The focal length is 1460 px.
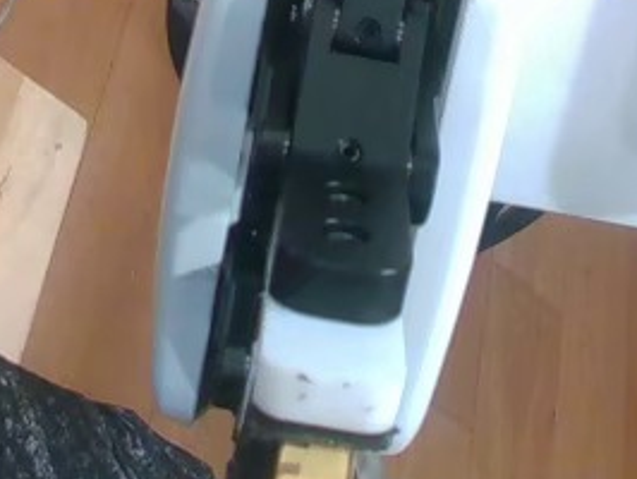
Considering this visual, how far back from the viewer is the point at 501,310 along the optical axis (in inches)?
94.85

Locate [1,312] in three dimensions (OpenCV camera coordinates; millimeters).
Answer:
(-151, 35, 694)

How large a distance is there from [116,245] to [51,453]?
128.8 centimetres

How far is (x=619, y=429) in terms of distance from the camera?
2561mm

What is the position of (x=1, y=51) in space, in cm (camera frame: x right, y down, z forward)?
(-39.2, -23.2, 179.8)

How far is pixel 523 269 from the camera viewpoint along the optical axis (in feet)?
8.18

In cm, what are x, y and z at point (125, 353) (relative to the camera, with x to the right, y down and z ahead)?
(-24.1, 14.2, 182.0)

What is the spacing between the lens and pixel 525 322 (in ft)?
8.04

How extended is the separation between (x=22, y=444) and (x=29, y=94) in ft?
0.79

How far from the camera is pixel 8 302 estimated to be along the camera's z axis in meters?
0.70

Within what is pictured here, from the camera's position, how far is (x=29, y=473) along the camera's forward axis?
1.856 ft

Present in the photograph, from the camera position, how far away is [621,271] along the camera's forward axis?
8.934 feet

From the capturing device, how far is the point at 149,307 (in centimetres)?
186.5

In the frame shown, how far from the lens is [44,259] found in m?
0.72
